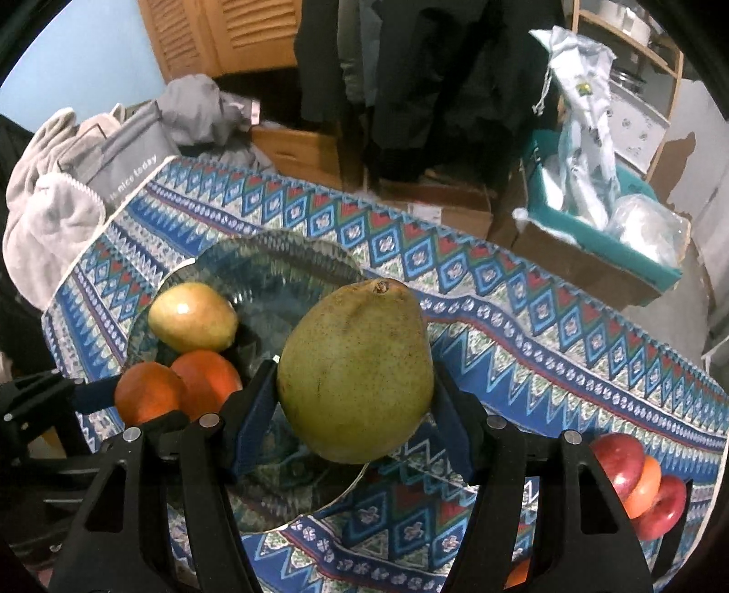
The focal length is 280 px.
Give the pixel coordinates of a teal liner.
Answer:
[608,246]

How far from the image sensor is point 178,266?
0.298m

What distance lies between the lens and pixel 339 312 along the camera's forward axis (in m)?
0.092

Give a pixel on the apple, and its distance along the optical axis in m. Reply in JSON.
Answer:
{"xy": [191, 314], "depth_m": 0.199}

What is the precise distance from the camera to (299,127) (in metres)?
0.713

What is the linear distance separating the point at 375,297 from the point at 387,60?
42.6cm

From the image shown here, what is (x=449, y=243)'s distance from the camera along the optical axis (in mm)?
253

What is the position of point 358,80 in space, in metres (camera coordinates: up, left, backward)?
(0.384, -0.011, -0.397)

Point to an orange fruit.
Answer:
(644, 486)

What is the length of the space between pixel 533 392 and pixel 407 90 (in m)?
0.435

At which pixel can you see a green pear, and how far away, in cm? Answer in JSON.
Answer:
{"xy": [356, 370], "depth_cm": 8.4}

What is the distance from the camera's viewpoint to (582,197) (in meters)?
0.322

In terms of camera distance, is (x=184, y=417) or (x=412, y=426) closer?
(x=412, y=426)

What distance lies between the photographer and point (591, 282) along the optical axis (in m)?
0.355

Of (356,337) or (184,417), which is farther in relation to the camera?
(184,417)

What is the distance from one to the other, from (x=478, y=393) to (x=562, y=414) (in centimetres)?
9.5

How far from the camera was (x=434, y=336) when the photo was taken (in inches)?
8.17

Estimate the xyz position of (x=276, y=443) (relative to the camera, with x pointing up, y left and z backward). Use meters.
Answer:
(-0.113, 0.058, -0.188)

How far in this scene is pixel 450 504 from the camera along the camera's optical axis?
144mm

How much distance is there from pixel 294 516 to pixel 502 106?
60.7cm

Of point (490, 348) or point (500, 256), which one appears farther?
point (500, 256)
